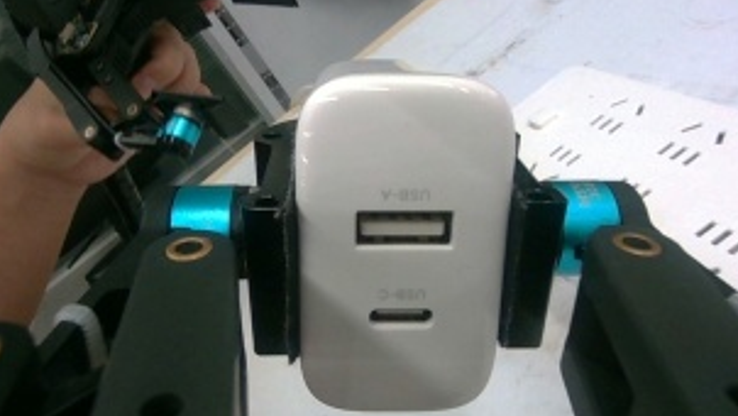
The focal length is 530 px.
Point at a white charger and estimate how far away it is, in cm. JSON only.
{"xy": [406, 135], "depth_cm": 8.5}
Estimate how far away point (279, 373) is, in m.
0.30
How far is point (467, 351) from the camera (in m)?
0.09
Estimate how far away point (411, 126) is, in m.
0.08
